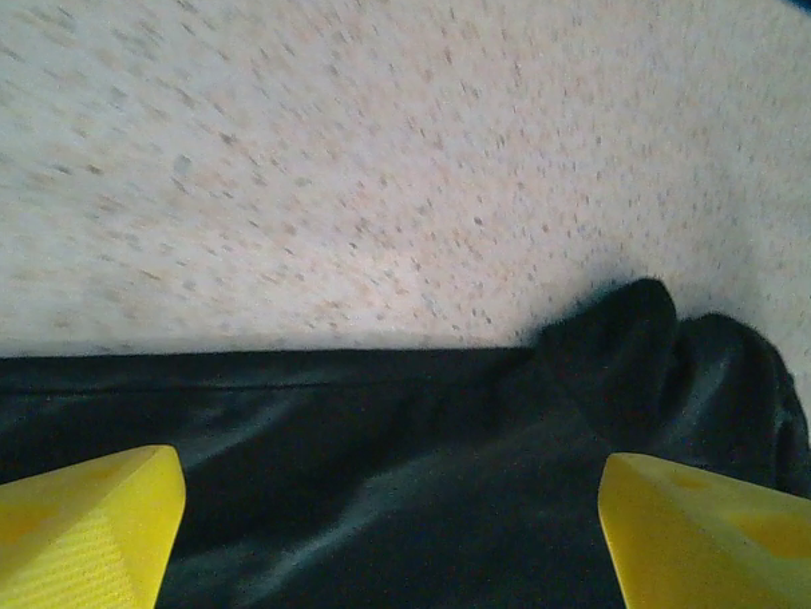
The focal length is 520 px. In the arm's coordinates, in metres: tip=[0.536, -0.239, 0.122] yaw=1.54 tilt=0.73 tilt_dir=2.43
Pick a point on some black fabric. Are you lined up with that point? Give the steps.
Black fabric: at (375, 478)
Spot straight below the gripper: (249, 403)
Error right in the image ≈ 0.048 m
Error up in the image ≈ -0.032 m
Image right, in the arm's axes = (cos(yaw), sin(yaw)) = (cos(1.54), sin(1.54)) = (0.031, 1.000)
Image up, in the arm's axes = (-sin(yaw), cos(yaw)) = (-1.000, 0.031)
Move = error right × image right + error up × image up = 0.048 × (0.031, 1.000) + (-0.032) × (-1.000, 0.031) = (0.033, 0.047) m
Goal = tip + move = (0.536, -0.239) + (0.033, 0.047) = (0.569, -0.192) m
Length of the move = √(0.033² + 0.047²) = 0.057 m
Lined up (within 0.02 m)? 0.057 ≥ 0.02, so no
